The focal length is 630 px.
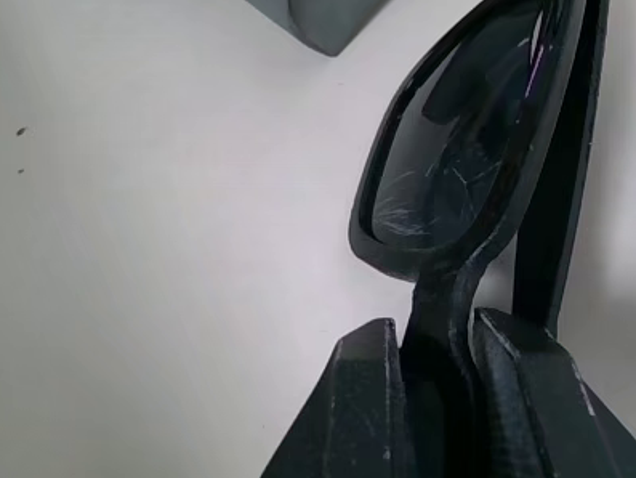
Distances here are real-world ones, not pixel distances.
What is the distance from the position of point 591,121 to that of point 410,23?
0.063m

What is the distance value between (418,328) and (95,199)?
4.36 inches

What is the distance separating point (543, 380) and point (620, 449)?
11mm

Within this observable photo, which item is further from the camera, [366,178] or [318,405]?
[366,178]

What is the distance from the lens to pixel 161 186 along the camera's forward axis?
164 millimetres

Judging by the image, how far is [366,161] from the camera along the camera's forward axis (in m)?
0.145

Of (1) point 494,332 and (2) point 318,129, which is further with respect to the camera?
(2) point 318,129

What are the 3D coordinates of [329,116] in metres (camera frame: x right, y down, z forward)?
(0.003, -0.029, 0.154)

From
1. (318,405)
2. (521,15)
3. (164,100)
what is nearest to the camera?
(318,405)

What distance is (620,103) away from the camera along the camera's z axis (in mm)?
123

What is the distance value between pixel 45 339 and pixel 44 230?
31 mm

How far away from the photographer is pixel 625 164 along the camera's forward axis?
11.8cm

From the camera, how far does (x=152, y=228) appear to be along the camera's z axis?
160 mm

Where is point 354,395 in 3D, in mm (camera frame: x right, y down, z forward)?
(4, 18, 71)

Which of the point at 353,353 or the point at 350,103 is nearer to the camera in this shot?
the point at 353,353

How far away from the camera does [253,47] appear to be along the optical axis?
0.171 metres

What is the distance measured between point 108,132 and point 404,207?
0.316 ft

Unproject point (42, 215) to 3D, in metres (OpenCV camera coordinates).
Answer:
(-0.074, -0.006, 0.177)

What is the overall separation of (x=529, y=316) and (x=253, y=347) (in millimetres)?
61

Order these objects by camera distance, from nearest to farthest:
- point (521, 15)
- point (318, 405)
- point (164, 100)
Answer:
point (318, 405) → point (521, 15) → point (164, 100)

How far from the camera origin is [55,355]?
15.8cm

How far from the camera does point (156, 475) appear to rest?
0.437ft

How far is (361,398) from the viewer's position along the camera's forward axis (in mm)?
70
